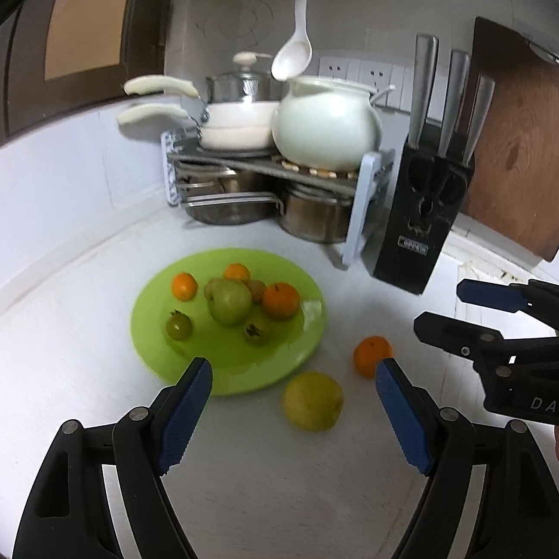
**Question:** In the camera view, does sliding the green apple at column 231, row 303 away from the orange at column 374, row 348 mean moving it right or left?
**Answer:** Left

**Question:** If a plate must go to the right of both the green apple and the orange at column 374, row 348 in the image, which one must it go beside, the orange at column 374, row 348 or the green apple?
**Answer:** The orange

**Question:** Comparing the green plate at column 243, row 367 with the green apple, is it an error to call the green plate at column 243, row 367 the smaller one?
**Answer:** Yes

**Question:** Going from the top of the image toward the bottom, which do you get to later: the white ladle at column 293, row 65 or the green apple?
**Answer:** The green apple

